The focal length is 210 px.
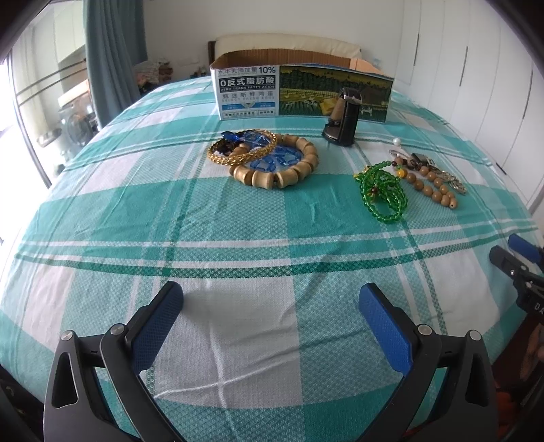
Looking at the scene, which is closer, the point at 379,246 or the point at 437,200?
the point at 379,246

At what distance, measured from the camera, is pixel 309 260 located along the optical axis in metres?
0.13

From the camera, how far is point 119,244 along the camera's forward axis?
0.430 feet

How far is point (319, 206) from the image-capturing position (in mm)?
157

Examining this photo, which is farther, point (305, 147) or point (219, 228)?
point (305, 147)

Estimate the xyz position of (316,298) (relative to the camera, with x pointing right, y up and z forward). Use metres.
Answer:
(0.026, -0.041, 0.111)

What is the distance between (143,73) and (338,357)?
2473mm

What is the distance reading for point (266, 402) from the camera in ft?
0.24

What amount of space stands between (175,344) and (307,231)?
0.356 ft

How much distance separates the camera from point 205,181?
0.18 meters

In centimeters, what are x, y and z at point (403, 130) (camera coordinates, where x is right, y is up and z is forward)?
(22.8, 16.3, 28.0)

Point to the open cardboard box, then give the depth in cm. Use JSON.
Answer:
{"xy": [302, 91], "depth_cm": 24.9}

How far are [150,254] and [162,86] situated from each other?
2.548 ft

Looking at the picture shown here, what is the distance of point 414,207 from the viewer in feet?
0.52

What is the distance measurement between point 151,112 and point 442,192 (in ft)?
1.66

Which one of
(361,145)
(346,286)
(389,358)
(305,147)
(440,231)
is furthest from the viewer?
(361,145)

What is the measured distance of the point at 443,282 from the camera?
0.359 ft

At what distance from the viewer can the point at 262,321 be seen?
0.10 m
